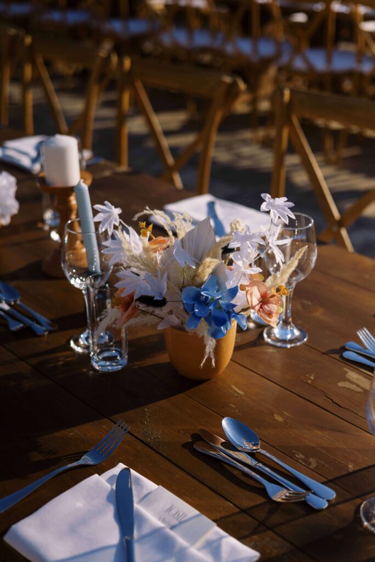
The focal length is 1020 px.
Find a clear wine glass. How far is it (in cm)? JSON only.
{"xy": [81, 269], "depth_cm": 133.3}
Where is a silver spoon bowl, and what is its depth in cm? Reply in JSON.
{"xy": [254, 447], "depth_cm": 116.2}
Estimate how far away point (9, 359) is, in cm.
132.3
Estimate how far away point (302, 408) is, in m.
1.232
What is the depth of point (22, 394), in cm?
125.7
